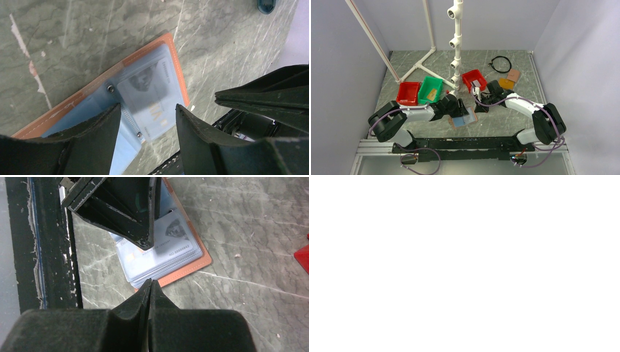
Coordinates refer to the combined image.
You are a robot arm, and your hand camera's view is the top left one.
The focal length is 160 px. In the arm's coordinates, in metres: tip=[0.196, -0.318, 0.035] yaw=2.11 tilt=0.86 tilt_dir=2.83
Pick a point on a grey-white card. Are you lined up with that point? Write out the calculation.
Grey-white card: at (149, 96)
Spot straight below the gripper: (142, 104)
Offset right in the image ≈ 0.009 m
Offset up in the image ≈ 0.007 m
Image right, in the arm's axes = (cos(yaw), sin(yaw)) = (cos(2.11), sin(2.11)) = (-0.513, 0.858)
Image up, in the arm's axes = (-sin(yaw), cos(yaw)) = (-0.858, -0.513)
Move = offset right × image right + offset up × image up = 0.009 × (-0.513, 0.858) + 0.007 × (-0.858, -0.513) = (-0.011, 0.004) m
Goal = tip + move = (0.196, -0.318) + (-0.011, 0.004) = (0.185, -0.314) m
Distance to move = √((-0.011)² + 0.004²) = 0.012 m
Lined up (within 0.02 m)? 0.012 < 0.02, so yes
